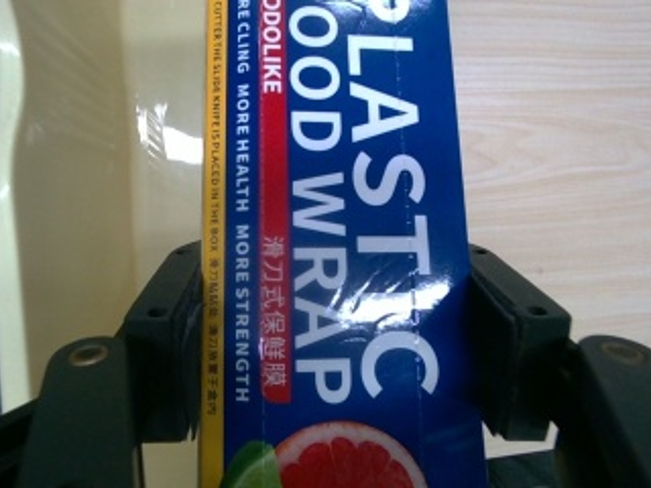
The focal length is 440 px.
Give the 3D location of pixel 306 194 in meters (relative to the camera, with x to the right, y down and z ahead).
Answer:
(-0.004, -0.010, 0.089)

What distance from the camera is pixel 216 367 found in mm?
80

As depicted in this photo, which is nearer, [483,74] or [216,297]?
[216,297]

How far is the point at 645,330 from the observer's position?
396 millimetres

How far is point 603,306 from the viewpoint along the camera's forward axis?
0.38 metres

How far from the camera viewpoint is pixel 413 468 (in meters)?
0.08

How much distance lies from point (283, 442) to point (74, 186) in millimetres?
178

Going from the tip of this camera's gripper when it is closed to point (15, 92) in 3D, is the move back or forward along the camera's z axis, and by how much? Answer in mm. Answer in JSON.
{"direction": "forward", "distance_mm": 39}

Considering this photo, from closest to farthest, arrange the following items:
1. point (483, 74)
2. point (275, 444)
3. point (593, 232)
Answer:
point (275, 444)
point (483, 74)
point (593, 232)

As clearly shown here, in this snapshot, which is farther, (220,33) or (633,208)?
(633,208)

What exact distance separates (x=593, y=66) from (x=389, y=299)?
0.37 m

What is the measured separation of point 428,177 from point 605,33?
36.5 cm

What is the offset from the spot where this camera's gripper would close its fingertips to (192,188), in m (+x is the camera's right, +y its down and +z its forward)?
(-0.094, -0.047, 0.191)

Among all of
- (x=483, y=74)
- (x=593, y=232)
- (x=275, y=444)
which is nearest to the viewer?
(x=275, y=444)

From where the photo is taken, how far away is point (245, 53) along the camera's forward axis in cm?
9.3

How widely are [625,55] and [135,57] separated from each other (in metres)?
0.37

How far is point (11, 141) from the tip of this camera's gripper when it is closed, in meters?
0.12

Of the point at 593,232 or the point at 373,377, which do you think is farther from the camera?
the point at 593,232

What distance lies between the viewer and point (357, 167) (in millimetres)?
92

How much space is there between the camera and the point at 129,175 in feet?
0.94

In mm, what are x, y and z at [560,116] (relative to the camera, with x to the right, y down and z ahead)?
(182, -99, 361)

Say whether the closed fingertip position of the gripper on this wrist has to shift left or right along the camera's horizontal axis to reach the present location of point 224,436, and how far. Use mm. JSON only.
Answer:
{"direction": "left", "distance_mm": 17}

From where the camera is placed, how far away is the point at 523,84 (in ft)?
1.16

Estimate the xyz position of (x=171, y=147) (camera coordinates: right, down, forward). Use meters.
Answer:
(-0.108, -0.067, 0.299)

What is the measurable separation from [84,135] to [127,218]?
0.08 m

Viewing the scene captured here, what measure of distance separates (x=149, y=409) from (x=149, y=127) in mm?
264

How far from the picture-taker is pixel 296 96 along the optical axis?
92 millimetres
